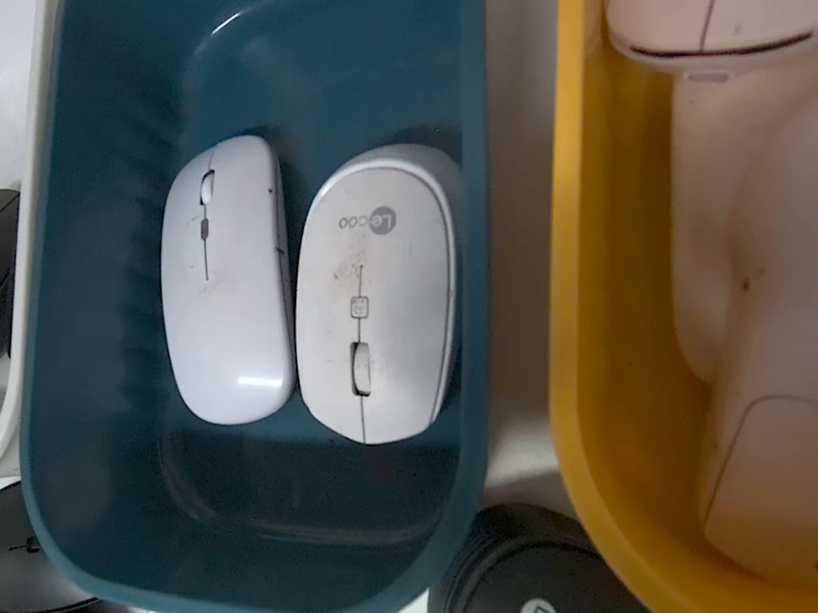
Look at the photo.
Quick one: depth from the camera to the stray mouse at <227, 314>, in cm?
Around 21.8 centimetres.
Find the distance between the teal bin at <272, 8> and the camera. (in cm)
Around 25.1 centimetres.
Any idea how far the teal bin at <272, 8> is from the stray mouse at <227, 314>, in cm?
Around 13.4 centimetres.
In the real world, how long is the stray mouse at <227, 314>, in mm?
Around 106 millimetres.
